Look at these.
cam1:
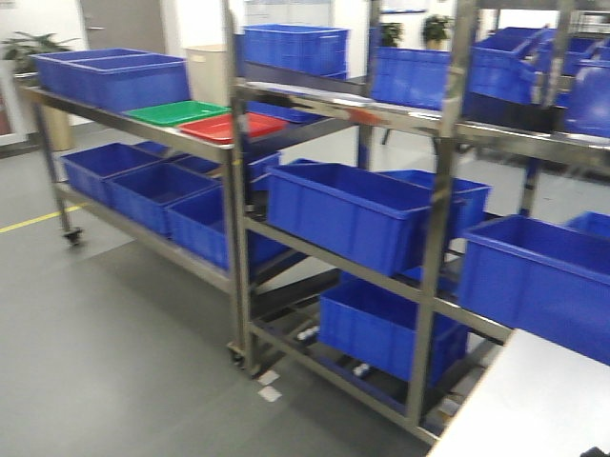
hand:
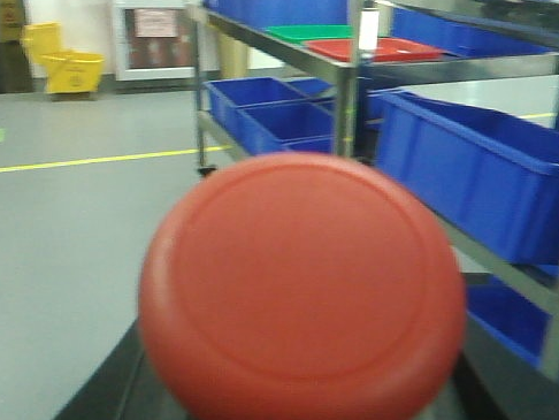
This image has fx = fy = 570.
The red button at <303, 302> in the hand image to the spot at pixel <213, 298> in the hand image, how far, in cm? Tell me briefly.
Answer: Just about 1.2 cm.
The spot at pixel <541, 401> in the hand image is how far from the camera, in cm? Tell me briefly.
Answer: Around 7.9 cm.
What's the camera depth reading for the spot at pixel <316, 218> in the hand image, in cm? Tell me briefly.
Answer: Close to 7.9 cm.
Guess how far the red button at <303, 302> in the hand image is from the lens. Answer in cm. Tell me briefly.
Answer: About 7.4 cm.
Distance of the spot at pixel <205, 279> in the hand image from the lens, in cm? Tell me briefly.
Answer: Somewhere near 7.5 cm.
